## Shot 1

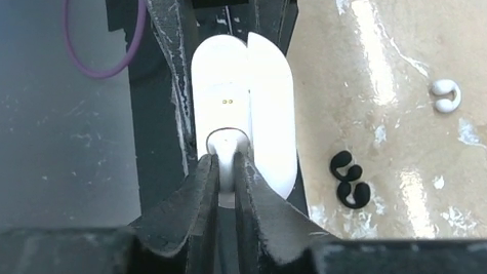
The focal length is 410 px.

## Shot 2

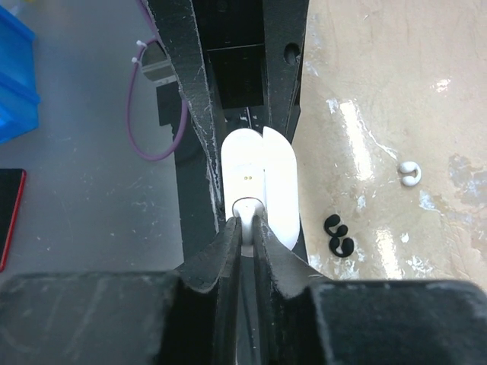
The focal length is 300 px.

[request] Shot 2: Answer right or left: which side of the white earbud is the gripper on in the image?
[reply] Left.
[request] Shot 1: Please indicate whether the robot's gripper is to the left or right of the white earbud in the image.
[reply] Left.
